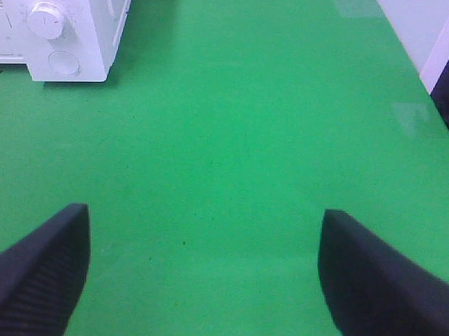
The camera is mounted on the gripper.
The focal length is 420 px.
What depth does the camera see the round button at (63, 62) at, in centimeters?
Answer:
49.5 centimeters
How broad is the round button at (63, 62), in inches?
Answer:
1.3 inches
